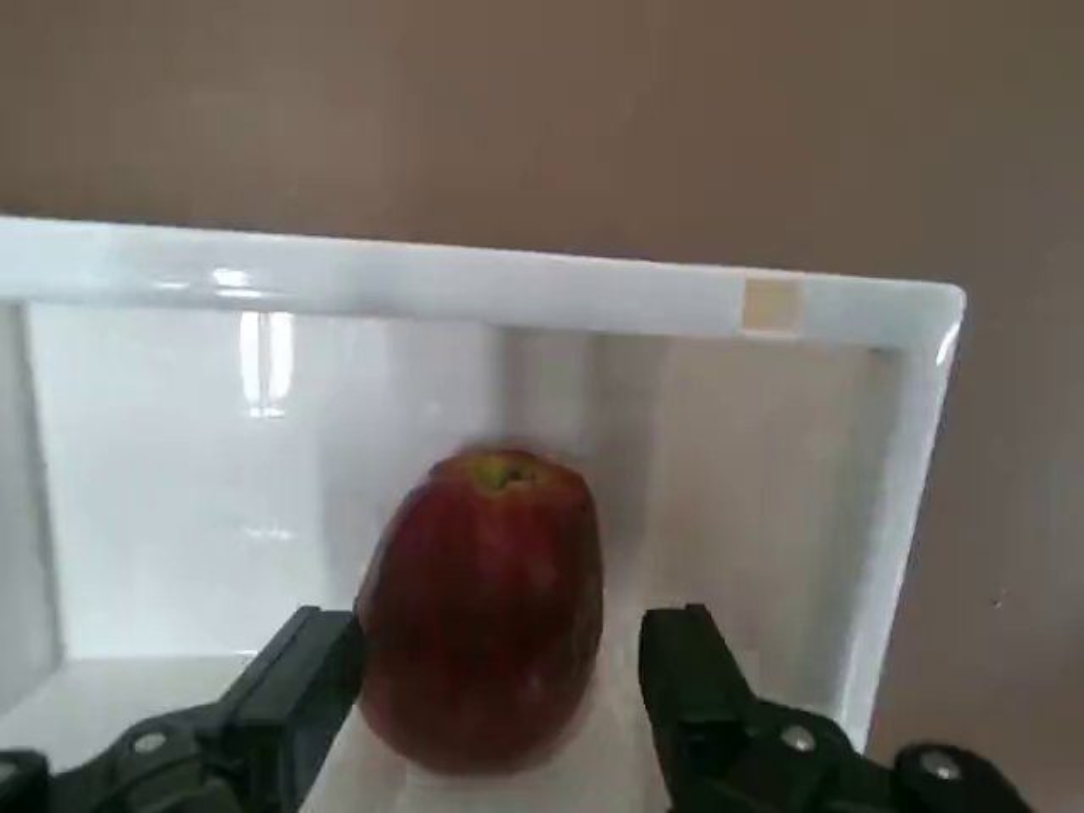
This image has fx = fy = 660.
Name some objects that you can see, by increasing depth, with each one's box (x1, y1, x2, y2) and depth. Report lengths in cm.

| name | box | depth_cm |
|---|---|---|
| red apple | [356, 449, 603, 772] | 16.2 |
| white plastic tray | [0, 218, 964, 813] | 20.3 |

